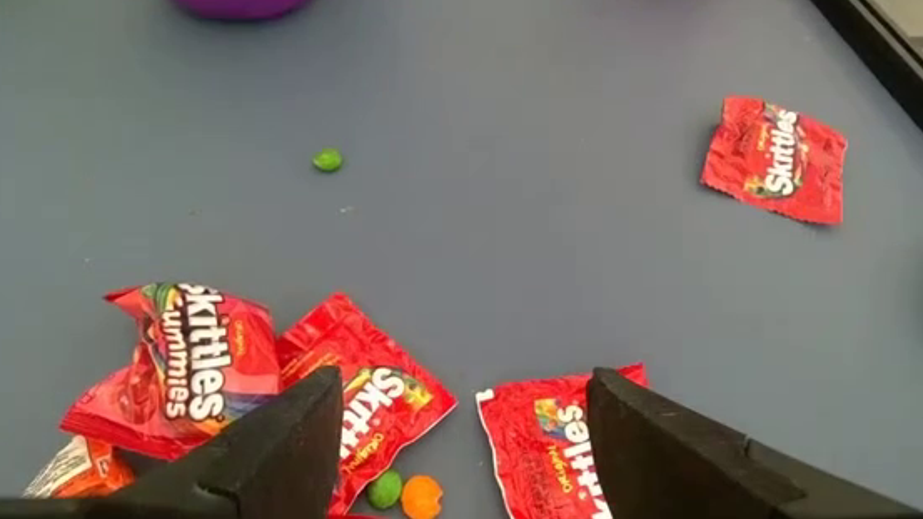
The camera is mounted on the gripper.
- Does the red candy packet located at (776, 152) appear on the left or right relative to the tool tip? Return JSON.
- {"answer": "right"}
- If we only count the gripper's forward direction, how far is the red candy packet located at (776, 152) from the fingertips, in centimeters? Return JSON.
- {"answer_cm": 21.7}
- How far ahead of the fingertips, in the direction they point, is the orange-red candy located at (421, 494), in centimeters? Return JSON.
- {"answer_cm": 6.6}
